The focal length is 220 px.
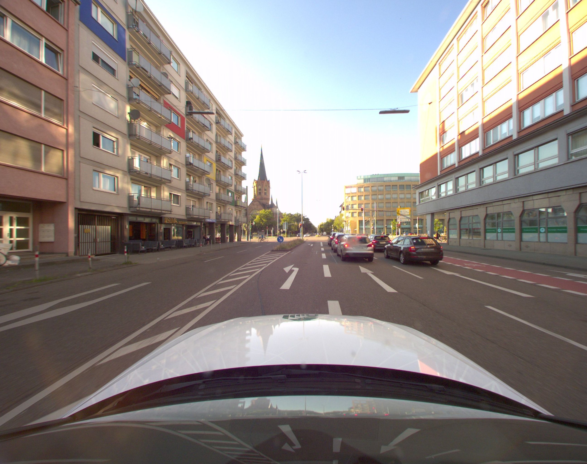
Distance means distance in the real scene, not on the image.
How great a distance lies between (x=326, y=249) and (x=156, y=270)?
14.2 meters

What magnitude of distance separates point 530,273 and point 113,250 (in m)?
24.8

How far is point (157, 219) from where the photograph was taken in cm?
2075

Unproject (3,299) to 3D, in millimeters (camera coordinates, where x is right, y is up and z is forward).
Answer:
(-7776, -1789, 5812)

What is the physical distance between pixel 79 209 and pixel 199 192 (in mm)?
12778

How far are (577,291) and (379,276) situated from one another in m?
5.12

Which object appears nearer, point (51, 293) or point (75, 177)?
point (51, 293)

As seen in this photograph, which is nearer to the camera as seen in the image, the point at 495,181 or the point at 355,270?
the point at 355,270

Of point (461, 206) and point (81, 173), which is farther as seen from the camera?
point (461, 206)

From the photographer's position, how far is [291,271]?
882 centimetres

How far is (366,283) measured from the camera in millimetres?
6859

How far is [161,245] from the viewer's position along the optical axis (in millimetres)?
19940

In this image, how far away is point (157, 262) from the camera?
1342 centimetres

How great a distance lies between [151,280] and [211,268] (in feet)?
8.50

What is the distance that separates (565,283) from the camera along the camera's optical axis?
7022 millimetres

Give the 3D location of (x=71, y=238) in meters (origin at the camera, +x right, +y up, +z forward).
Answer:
(-13.22, -0.47, 12.85)

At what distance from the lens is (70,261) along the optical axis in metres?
11.6

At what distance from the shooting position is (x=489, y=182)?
63.2ft

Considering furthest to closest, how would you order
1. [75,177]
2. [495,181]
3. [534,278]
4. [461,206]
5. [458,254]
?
[461,206] → [495,181] → [458,254] → [75,177] → [534,278]

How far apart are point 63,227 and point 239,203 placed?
27445mm

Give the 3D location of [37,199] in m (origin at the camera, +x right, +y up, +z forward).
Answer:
(-13.98, 1.63, 11.79)

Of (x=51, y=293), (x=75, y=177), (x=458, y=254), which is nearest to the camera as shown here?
(x=51, y=293)

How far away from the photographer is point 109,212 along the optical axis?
1605 cm
